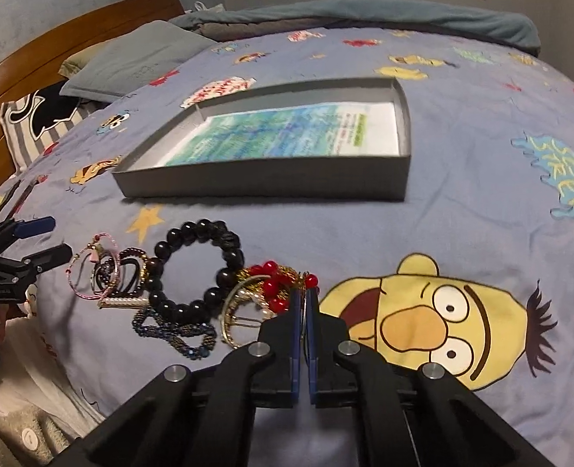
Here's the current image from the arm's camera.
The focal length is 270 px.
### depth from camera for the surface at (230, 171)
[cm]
Roughly 19.1 cm.

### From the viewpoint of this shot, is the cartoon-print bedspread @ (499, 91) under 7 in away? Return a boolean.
False

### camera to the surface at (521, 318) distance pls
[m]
Roughly 0.099 m.

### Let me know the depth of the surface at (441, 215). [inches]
Roughly 5.8 in.

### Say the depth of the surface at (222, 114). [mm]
Roughly 361 mm.

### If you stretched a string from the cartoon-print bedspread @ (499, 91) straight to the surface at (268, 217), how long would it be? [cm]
Roughly 44.3 cm.

